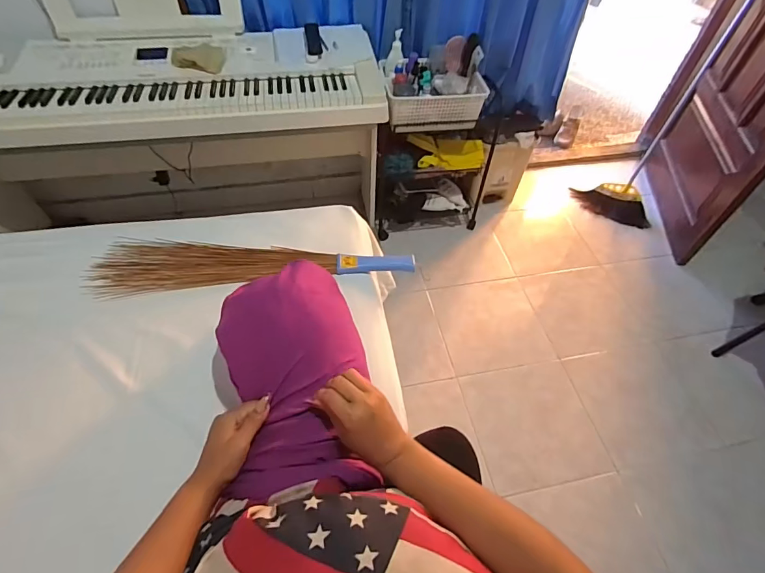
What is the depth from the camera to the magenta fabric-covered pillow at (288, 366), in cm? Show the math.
Edges: (302, 259), (302, 484)
Physical span across the line of sight ≈ 30.8 cm
Apparent span = 484 - 259 = 225 px
Focal length ≈ 420 px
Distance = focal length × physical span / apparent span = 420 × 30.8 / 225 = 57.5 cm
